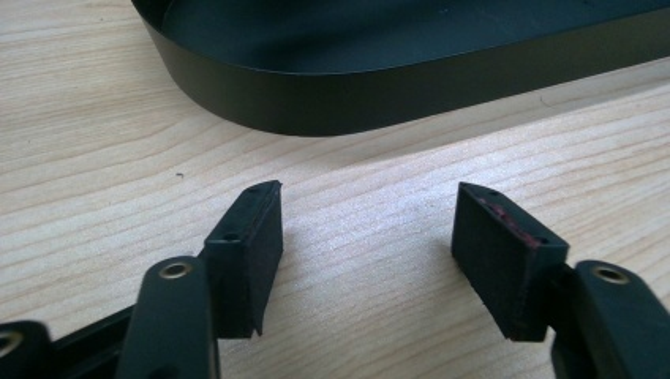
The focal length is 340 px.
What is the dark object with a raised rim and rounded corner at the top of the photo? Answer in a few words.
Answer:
A black tray.
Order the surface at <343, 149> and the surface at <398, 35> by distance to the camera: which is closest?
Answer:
the surface at <343, 149>
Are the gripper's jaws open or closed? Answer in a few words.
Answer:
They are open.
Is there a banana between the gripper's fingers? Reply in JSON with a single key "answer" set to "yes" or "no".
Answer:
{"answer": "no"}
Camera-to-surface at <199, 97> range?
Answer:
132 mm
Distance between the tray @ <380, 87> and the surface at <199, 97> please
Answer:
70 mm
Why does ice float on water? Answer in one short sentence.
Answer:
Ice floats because it is less dense than liquid water.
